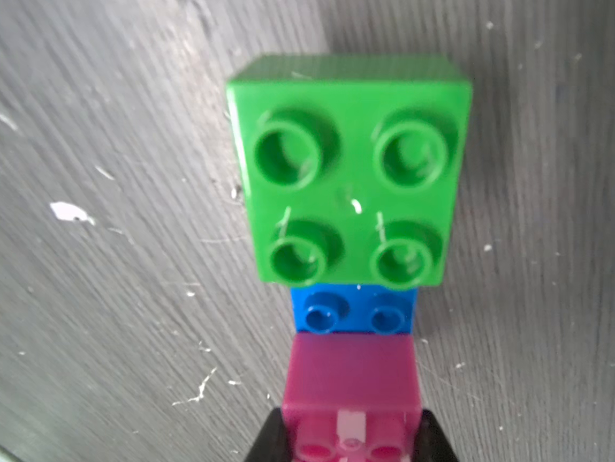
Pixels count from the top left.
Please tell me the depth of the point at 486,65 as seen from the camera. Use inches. 2.8 inches
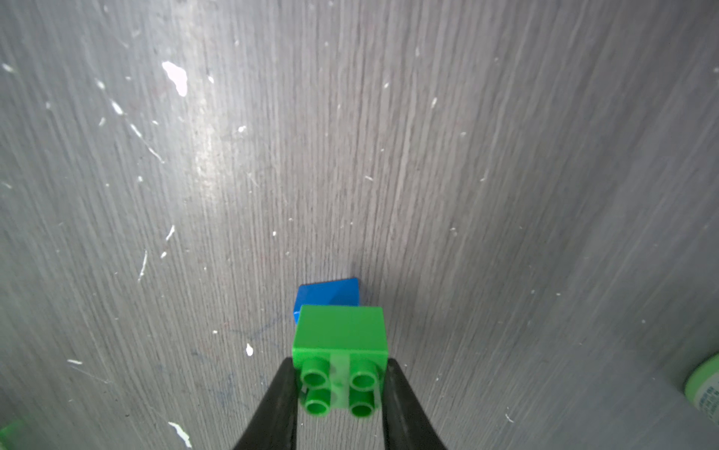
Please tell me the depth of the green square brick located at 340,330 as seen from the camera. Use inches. 3.5 inches
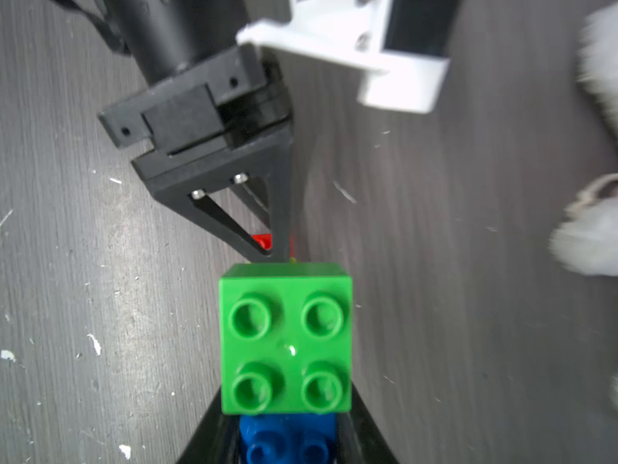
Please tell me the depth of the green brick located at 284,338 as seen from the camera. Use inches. 2.6 inches
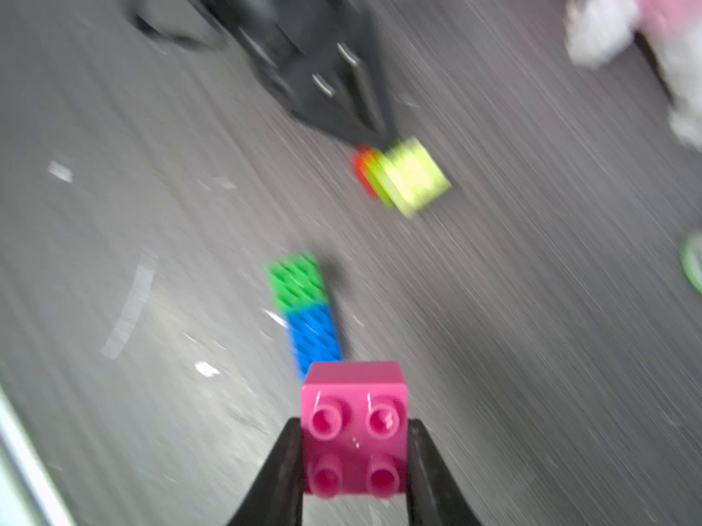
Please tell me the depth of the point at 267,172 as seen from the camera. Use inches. 9.9 inches
